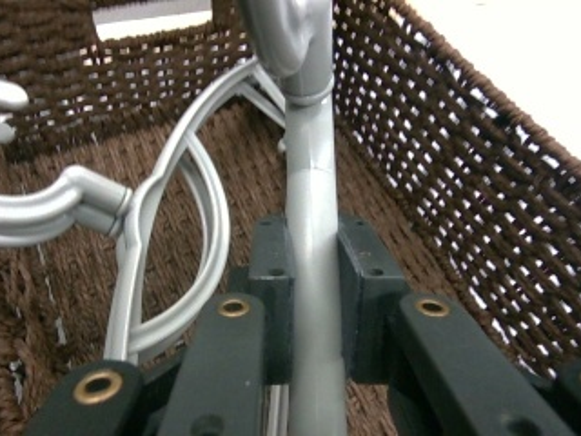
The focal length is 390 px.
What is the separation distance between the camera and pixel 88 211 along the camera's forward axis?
0.156 m

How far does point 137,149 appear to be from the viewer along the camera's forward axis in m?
0.288

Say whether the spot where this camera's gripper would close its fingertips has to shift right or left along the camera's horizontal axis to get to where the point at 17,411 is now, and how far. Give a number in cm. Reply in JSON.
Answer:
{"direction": "left", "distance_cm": 11.0}

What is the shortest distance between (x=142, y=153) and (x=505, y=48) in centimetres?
43.8

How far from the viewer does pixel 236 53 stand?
1.025ft

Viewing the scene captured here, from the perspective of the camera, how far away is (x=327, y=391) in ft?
0.281

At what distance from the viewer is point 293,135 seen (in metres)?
0.120

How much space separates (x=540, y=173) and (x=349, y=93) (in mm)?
159

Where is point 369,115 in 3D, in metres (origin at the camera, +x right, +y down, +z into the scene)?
(0.060, -0.079, 0.303)

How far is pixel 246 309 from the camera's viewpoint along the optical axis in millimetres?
72

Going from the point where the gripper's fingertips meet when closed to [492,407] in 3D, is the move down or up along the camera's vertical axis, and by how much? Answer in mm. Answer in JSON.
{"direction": "down", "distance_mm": 18}

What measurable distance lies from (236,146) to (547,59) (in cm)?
40.8

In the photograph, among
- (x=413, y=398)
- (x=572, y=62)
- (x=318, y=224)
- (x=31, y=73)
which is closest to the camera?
(x=413, y=398)

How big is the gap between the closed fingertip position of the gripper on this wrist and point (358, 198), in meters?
0.199

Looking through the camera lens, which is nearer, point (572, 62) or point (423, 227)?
point (423, 227)

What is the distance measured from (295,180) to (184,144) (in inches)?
4.46

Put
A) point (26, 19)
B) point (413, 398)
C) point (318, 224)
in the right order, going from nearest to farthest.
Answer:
point (413, 398)
point (318, 224)
point (26, 19)

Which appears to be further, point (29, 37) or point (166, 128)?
point (166, 128)

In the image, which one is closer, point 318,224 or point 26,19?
point 318,224

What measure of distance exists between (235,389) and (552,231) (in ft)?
0.685

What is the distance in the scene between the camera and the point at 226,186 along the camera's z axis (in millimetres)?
284

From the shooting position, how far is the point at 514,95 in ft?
1.383

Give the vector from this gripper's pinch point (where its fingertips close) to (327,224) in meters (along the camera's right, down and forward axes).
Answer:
(0.004, -0.005, -0.008)

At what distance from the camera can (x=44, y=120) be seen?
26.7 centimetres

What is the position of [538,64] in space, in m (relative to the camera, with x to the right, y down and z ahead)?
(0.288, -0.179, 0.466)

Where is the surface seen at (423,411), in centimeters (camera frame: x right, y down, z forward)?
(2.2, 3.2, 6.6)

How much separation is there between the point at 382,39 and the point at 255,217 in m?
0.146
